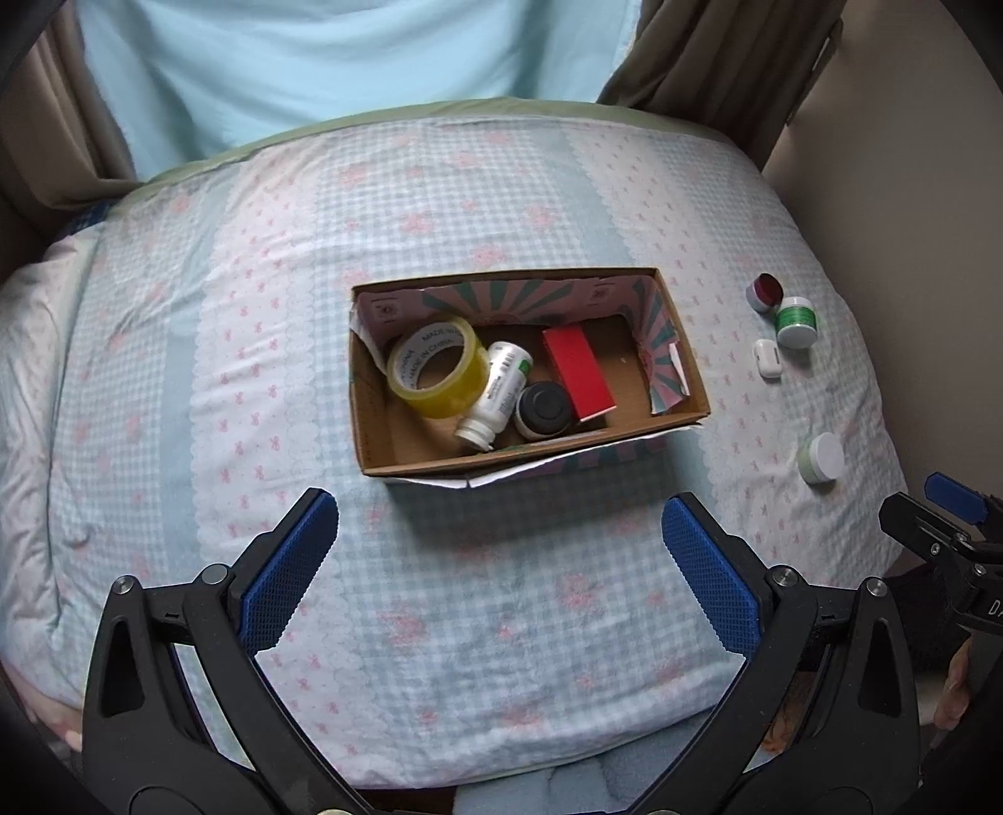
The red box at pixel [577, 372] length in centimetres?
10.5

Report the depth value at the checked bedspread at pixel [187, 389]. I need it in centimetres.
36.9

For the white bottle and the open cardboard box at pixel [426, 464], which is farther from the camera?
white bottle

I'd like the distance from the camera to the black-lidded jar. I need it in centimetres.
36.6

